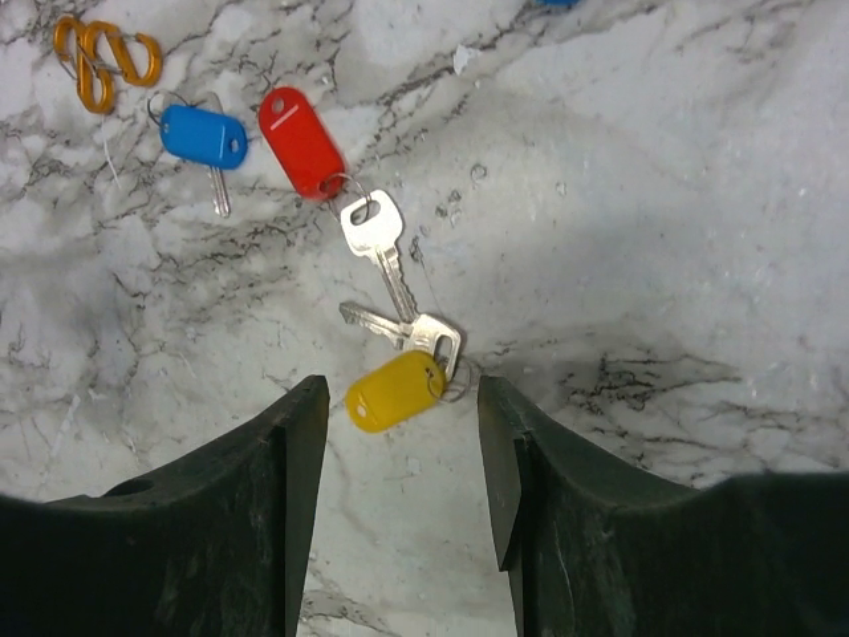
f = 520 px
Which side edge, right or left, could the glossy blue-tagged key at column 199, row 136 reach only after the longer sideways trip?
right
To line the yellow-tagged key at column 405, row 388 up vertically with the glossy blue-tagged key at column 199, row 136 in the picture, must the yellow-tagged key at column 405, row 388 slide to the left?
yes
